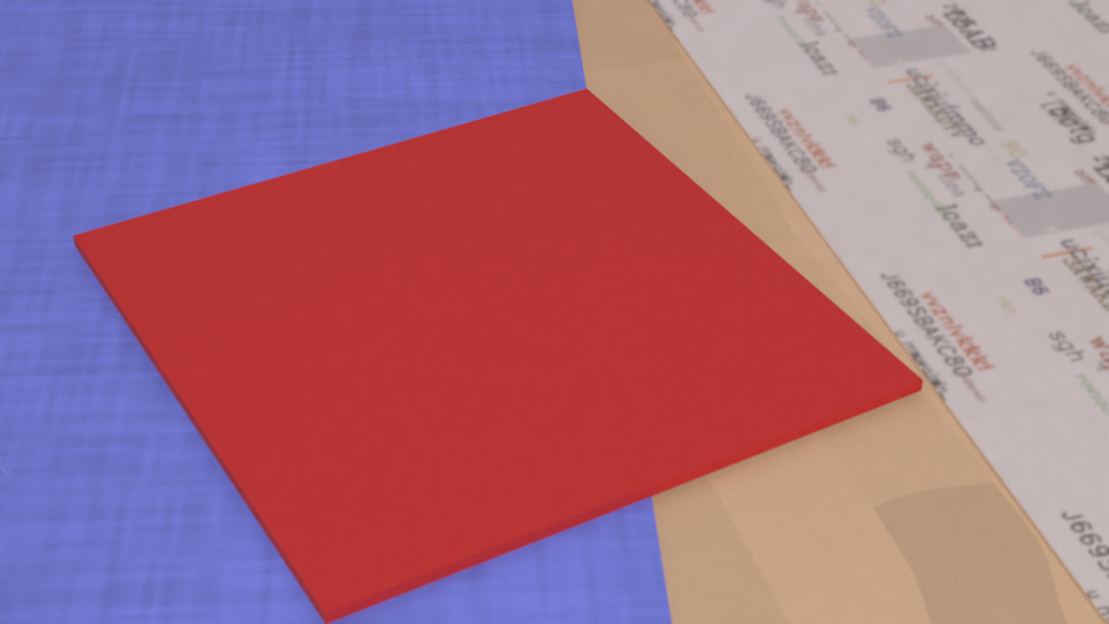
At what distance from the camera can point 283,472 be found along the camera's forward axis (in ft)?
0.935

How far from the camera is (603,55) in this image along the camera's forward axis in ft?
1.282

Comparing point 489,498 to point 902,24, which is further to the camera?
point 902,24

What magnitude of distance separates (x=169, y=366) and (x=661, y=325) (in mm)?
79

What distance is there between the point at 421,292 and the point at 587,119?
2.46 inches

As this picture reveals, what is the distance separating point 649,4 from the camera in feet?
1.342

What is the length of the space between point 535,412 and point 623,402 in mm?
14

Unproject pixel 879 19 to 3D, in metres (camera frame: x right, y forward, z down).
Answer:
(0.321, 1.914, -0.289)

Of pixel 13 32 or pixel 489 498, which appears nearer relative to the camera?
pixel 489 498

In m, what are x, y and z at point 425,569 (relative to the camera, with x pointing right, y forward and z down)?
(-0.018, 0.269, 0.036)

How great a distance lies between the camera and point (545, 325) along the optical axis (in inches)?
12.37

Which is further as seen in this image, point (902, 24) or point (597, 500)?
point (902, 24)

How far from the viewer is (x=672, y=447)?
29.0 centimetres

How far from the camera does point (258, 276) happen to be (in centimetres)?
32.4

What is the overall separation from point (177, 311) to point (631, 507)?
0.085 meters

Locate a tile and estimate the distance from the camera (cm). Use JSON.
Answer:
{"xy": [477, 342], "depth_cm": 31.0}

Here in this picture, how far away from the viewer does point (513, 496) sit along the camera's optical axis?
0.924ft

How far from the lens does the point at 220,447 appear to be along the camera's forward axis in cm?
28.9
